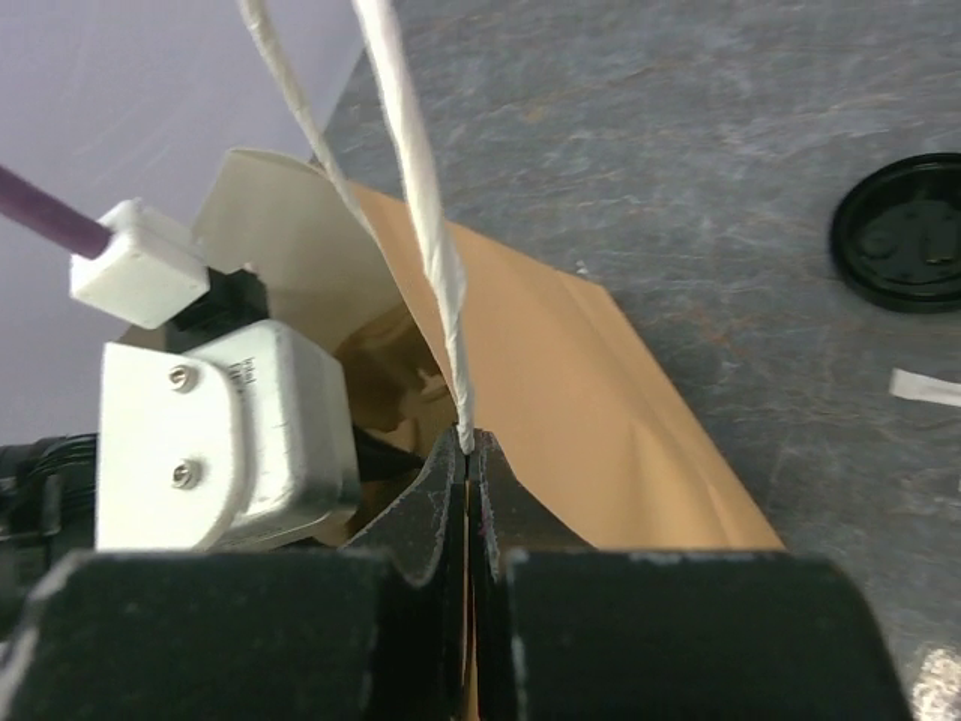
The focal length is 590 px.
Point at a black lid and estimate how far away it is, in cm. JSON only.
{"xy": [895, 226], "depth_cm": 33.5}
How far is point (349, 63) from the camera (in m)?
0.669
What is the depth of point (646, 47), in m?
0.465
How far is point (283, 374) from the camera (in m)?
0.117
